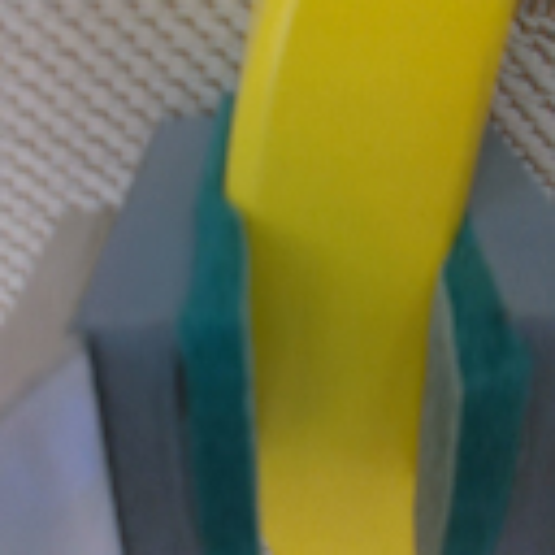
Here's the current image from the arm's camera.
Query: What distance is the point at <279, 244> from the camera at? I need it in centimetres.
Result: 6.4cm.
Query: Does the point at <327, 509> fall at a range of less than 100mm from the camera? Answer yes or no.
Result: Yes.
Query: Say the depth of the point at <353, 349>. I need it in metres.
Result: 0.067m.
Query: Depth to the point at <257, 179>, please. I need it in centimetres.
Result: 6.2cm.
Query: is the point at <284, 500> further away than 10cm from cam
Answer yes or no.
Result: No.
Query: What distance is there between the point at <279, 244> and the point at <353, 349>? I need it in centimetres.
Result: 1.4cm.
